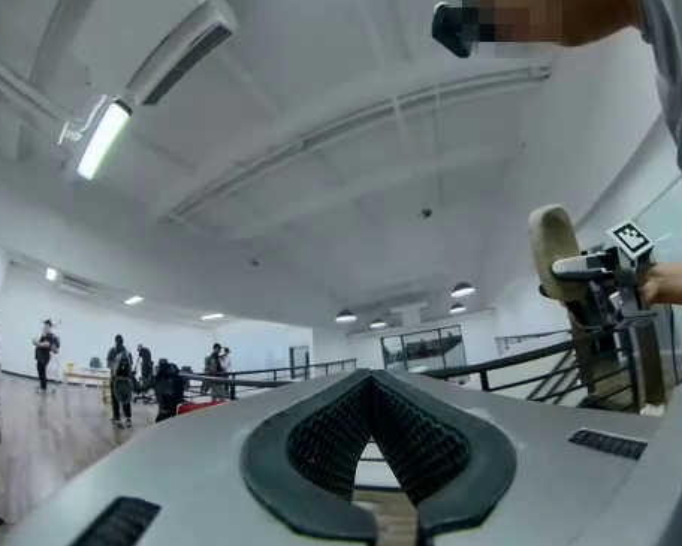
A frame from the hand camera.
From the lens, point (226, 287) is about 5.05 meters away.
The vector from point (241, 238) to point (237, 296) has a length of 1.40 meters.
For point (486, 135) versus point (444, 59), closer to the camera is point (444, 59).
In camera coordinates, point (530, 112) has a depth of 2.01 meters.
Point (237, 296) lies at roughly 5.27 meters from the camera.
